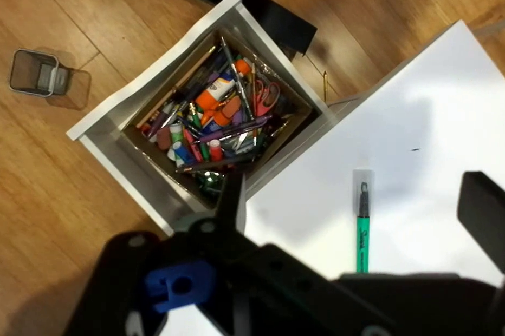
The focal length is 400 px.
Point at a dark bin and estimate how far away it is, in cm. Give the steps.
Location: (26, 73)
Opposite edges: (36, 95), (45, 53)
Size in pixels = sqrt((45 - 36)^2 + (95 - 53)^2) = 43 px
Actual size ≈ 10.4 cm
Distance = focal length * actual size / size in pixels = 400 * 10.4 / 43 = 96.7 cm
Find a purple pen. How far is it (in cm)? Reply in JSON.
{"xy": [232, 131], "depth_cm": 66.3}
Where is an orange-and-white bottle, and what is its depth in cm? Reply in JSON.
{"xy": [214, 92], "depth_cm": 65.1}
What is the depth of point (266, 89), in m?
0.68
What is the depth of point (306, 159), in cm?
34.4
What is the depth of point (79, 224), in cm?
103.6
